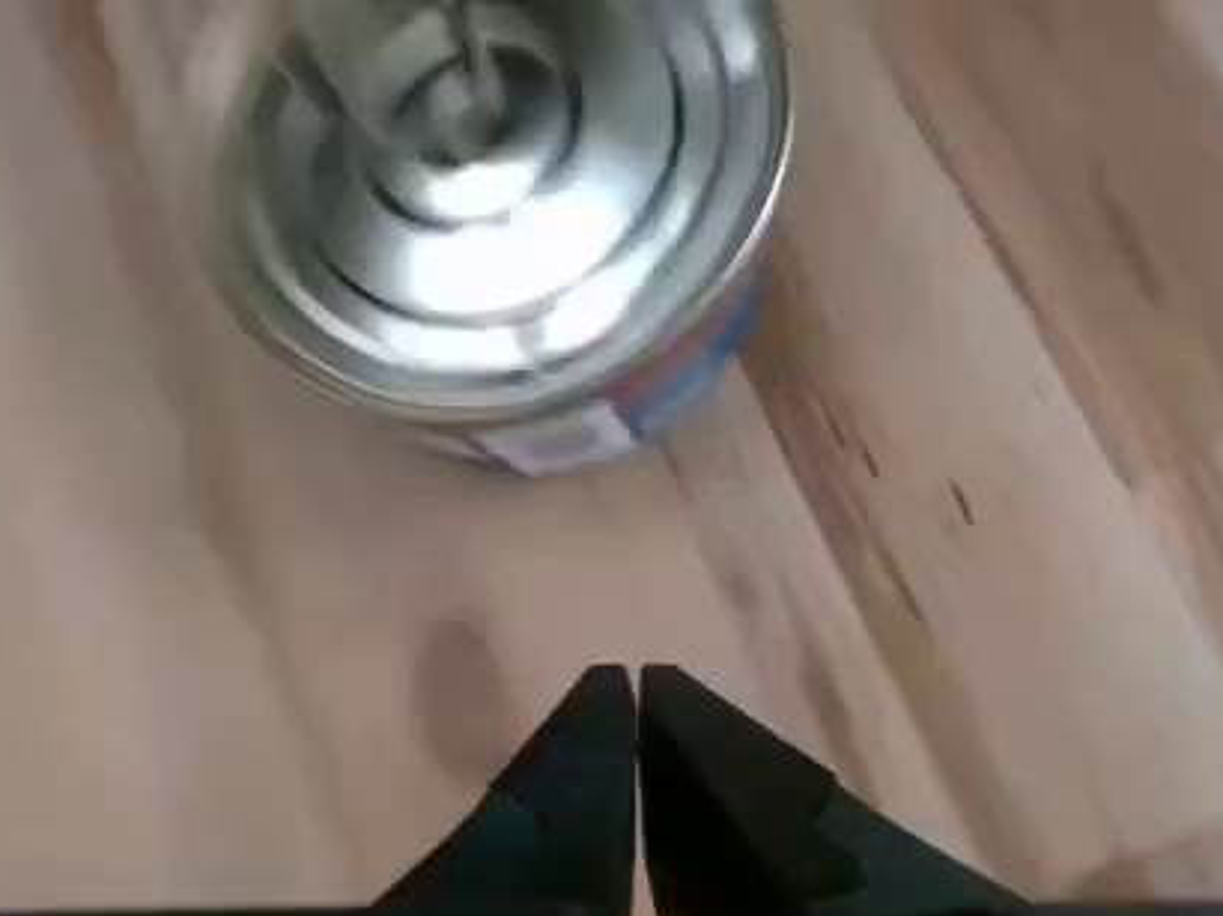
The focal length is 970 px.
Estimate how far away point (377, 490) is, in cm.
17.4
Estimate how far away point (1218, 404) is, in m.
0.147
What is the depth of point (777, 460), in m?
0.160
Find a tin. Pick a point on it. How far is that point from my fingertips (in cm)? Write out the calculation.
Where the fingertips would meet: at (649, 705), depth ≈ 10.9 cm
Tin: at (505, 293), depth ≈ 12.9 cm
Forward = object depth − fingertip depth = 12.9 − 10.9 = 2.0 cm
Right of the fingertips ≈ -1.7 cm
Down from the fingertips ≈ -5.1 cm
Distance = √(forward² + right² + down²) = √(2.0² + (-1.7)² + (-5.1)²) = 5.7 cm
